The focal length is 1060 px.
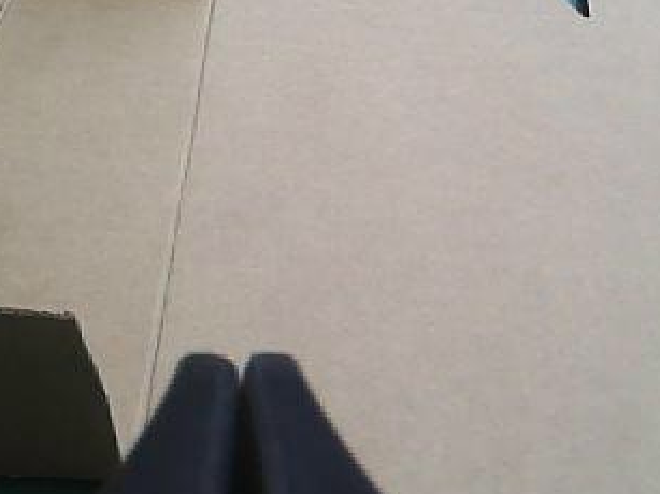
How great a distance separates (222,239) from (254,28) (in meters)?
0.14

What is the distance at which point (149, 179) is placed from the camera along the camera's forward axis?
1.313ft

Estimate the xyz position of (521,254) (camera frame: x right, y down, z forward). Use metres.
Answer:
(0.069, 0.002, 0.399)

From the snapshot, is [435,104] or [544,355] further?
[435,104]

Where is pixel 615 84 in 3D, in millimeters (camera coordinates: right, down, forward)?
(127, -73, 485)

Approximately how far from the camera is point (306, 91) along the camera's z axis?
1.491ft

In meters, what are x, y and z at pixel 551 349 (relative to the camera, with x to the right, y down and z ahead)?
(0.073, 0.033, 0.367)

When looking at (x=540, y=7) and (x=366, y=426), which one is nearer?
(x=366, y=426)

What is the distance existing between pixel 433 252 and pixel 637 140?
0.394 ft

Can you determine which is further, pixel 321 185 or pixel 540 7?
pixel 540 7

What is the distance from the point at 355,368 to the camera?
350 millimetres

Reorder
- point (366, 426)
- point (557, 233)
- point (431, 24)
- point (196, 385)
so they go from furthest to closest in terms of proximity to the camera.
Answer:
point (431, 24), point (557, 233), point (366, 426), point (196, 385)

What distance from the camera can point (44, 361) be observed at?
26.0 centimetres

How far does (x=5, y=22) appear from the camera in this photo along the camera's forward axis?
46.5 centimetres

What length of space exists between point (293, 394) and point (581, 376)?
266mm

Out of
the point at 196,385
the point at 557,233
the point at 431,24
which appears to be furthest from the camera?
the point at 431,24

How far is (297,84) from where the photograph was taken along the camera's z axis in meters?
0.46

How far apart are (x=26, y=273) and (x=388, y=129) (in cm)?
16.3

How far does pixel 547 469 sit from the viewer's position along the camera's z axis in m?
0.33

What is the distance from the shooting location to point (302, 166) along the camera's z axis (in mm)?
418

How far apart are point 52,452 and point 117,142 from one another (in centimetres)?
15.4

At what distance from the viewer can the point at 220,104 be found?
1.441ft
